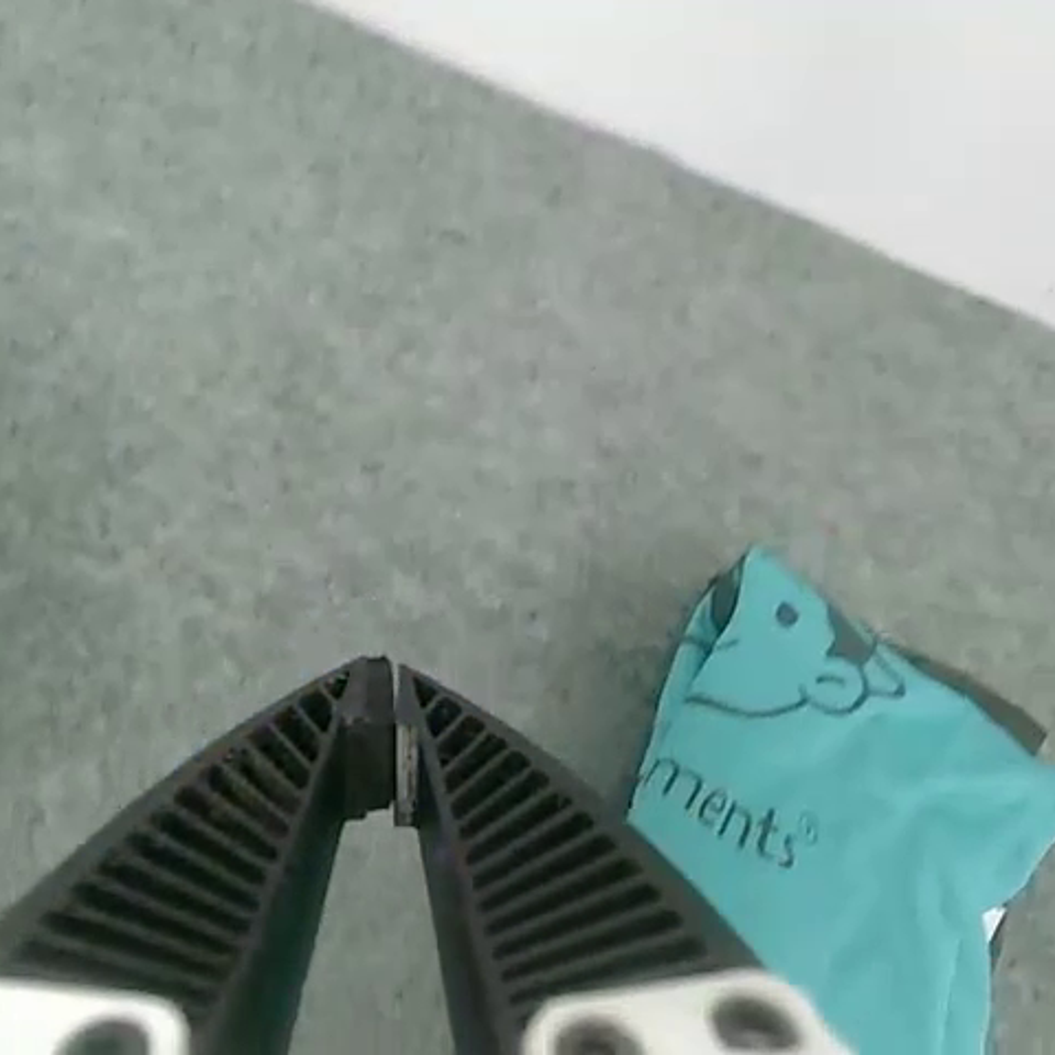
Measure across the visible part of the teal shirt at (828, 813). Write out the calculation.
Real size ~ 13.3 cm
Edges: (663, 692), (980, 925)
Size in the image = sqrt((980 - 663)**2 + (925 - 692)**2) = 393 px
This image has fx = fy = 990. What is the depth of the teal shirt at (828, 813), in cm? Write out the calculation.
Depth = focal length * real size / size in the image = 990 * 13.3 / 393 = 33.5 cm
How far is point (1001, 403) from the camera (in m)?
0.499
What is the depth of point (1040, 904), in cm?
40.8
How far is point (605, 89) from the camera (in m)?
0.473
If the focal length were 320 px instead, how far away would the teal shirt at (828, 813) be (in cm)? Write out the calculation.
Depth = focal length * real size / size in the image = 320 * 13.3 / 393 = 10.8 cm
